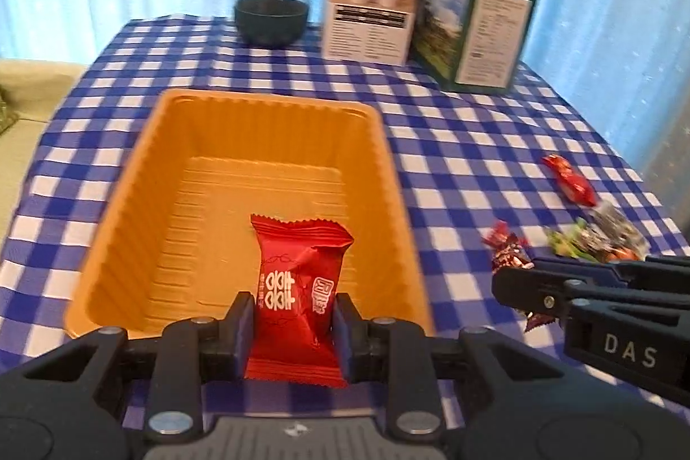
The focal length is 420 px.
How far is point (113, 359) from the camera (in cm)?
8.0
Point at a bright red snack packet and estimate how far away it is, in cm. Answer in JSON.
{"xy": [298, 289], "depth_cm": 14.1}
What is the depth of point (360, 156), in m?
0.395
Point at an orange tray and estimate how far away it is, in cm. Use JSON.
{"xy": [126, 204], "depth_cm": 28.6}
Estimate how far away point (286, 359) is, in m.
0.138
